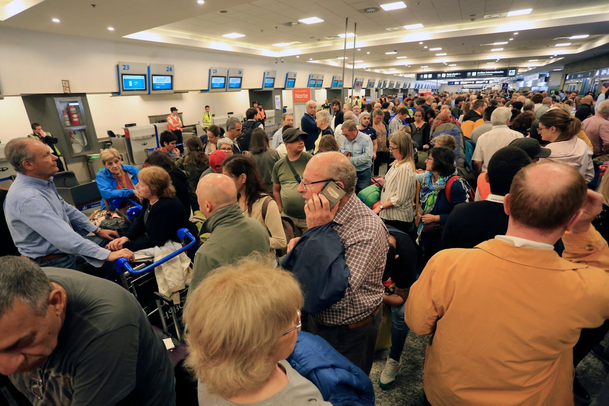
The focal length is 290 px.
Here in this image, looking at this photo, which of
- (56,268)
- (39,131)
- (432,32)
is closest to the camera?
(56,268)

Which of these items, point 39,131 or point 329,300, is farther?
point 39,131

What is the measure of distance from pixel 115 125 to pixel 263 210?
10910 mm

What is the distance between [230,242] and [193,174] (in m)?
2.55

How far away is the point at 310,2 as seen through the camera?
682cm

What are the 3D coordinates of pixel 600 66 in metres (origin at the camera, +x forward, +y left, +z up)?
(14.04, -14.28, 6.60)

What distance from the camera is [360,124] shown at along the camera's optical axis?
5801 mm

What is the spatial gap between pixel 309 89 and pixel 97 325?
7.73 metres

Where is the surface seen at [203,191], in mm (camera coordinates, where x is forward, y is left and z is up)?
(1854, 646, 74)

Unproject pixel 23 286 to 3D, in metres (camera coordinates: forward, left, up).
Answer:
(0.89, 0.86, -0.25)

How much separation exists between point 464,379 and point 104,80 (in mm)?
10663

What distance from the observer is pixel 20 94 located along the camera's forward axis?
6.91 m

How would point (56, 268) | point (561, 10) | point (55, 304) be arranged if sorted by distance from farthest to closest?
point (561, 10), point (56, 268), point (55, 304)

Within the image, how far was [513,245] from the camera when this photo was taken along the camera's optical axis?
103cm

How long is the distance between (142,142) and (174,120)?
3110 millimetres

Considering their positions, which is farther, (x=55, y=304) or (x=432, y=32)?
(x=432, y=32)

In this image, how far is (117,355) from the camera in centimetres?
108

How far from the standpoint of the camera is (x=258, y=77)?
14141 millimetres

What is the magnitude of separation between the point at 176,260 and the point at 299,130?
6.28 feet

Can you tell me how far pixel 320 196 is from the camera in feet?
4.94

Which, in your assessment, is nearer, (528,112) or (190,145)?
(190,145)

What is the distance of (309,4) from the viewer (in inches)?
274

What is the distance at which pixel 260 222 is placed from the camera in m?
2.48
